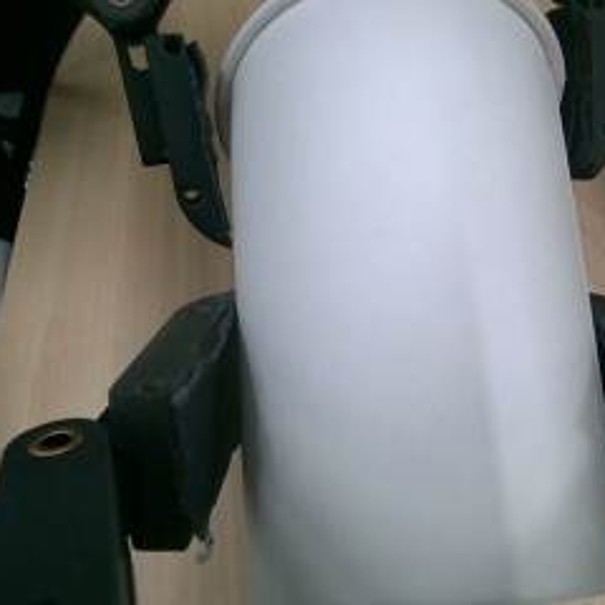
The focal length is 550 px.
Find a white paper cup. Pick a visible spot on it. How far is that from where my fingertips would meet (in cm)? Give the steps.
Where the fingertips would meet: at (402, 334), depth ≈ 11.2 cm
White paper cup: at (432, 492), depth ≈ 6.8 cm
Ahead = object depth - fingertip depth = 6.8 - 11.2 = -4.4 cm
Right of the fingertips ≈ 0.0 cm
Down from the fingertips ≈ 1.7 cm
Total distance = sqrt(ahead^2 + right^2 + down^2) = sqrt((-4.4)^2 + 0.0^2 + 1.7^2) = 4.7 cm
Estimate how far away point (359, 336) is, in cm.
7.3
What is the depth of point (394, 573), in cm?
6.6
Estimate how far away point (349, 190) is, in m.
0.078
